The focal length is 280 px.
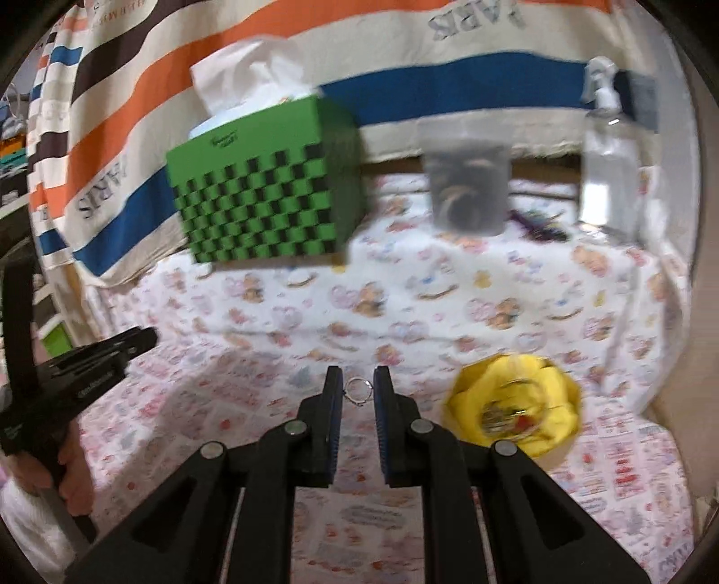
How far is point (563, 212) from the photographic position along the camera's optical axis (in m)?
0.254

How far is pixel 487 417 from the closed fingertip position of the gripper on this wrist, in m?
0.141

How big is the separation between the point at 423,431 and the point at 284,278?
232mm

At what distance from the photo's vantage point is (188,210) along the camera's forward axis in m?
0.232

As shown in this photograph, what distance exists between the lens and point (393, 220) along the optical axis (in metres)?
0.284

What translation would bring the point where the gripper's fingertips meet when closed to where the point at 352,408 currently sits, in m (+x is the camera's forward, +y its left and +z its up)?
(0.126, 0.006, -0.066)

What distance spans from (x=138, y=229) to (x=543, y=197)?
52.9cm

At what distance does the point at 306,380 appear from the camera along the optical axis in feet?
0.967

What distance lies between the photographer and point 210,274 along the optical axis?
0.298 metres

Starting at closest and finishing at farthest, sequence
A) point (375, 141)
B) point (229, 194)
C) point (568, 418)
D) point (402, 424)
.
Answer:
1. point (402, 424)
2. point (568, 418)
3. point (229, 194)
4. point (375, 141)

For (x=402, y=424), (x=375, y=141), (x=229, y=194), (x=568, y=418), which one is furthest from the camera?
(x=375, y=141)

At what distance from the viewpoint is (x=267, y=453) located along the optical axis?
0.062 meters

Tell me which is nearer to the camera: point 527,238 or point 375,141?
point 527,238

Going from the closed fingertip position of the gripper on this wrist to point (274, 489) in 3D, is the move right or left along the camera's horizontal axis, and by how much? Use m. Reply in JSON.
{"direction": "left", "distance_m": 0.020}

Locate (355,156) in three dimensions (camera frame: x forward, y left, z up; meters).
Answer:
(0.270, 0.002, 0.160)

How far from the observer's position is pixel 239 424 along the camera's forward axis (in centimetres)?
24.1

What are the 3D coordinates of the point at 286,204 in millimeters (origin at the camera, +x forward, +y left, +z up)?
(211, 58, 80)

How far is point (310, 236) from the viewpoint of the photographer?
223 mm

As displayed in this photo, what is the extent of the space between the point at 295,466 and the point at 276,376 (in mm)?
255

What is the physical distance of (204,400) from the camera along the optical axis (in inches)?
10.56

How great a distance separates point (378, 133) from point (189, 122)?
9.19 inches

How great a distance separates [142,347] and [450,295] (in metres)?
0.276

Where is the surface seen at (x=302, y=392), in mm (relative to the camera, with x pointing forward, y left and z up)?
(279, 59, -95)

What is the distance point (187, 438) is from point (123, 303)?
0.384m

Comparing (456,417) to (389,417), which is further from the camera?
(456,417)

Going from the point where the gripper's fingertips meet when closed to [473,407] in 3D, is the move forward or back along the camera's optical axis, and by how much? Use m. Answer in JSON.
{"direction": "forward", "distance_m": 0.072}

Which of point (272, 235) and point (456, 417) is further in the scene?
point (272, 235)
